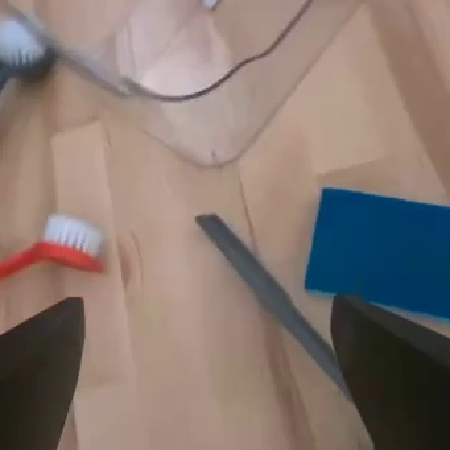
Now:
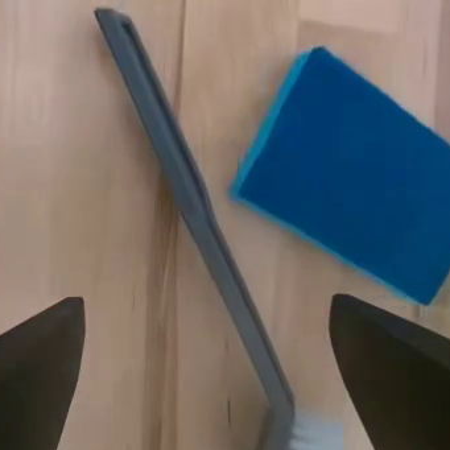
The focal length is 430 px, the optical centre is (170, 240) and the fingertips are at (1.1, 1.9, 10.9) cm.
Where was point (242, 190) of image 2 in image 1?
[307, 284]
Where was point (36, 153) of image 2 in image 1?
[185, 299]
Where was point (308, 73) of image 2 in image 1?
[326, 204]
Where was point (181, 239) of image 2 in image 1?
[280, 330]
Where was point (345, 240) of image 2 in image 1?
[399, 297]
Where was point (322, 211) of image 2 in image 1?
[372, 282]
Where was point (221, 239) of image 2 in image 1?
[303, 319]
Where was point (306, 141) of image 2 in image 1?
[341, 242]
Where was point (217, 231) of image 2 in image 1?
[299, 315]
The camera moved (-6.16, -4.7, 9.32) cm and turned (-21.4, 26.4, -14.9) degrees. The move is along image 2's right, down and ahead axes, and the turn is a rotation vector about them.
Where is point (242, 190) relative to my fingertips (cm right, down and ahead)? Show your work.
Match in image 1: (307, 284)
Lens distortion: small
Corrected for the turn = (307, 284) rotated by (21.4, -26.4, 14.9) degrees = (110, 128)
Disparity in x = 110 - 242 = -132 px
Pixels from centre = 110 - 170 = -60 px
Depth = (focal length * move right - pixels from centre * move ahead) / disparity = (430 * (-6.16) - (-60) * 9.32) / (-132) = (-2648.8 - (-559.2)) / (-132) = -2089.6 / (-132) = 15.8 cm
Right of the camera = (x - centre x) * depth / focal length = (242 - 170) * 15.8 / 430 = 2.6 cm
Down from the camera = (y - centre y) * depth / focal length = (190 - 240) * 15.8 / 430 = -1.8 cm
Offset = (right, down, depth) - fingertips = (2.6, -1.8, 15.8) - (1.1, 1.9, 10.9) = (1.5, -3.7, 4.9) cm
Would the fingertips close on that exact spot? no
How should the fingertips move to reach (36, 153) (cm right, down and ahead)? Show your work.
Match in image 1: (185, 299)
Lens distortion: small
Corrected for the turn = (185, 299) rotated by (21.4, -26.4, 14.9) degrees = (-22, 106)
Disparity in x = -22 - 36 = -58 px
Pixels from centre = -22 - 170 = -192 px
Depth = (focal length * move right - pixels from centre * move ahead) / disparity = (430 * (-6.16) - (-192) * 9.32) / (-58) = (-2648.8 - (-1789.44)) / (-58) = -859.36 / (-58) = 14.8 cm
Right of the camera = (x - centre x) * depth / focal length = (36 - 170) * 14.8 / 430 = -4.6 cm
Down from the camera = (y - centre y) * depth / focal length = (153 - 240) * 14.8 / 430 = -3.0 cm
Offset = (right, down, depth) - fingertips = (-4.6, -3.0, 14.8) - (1.1, 1.9, 10.9) = (-5.7, -4.9, 3.9) cm
Would the fingertips close on that exact spot? no
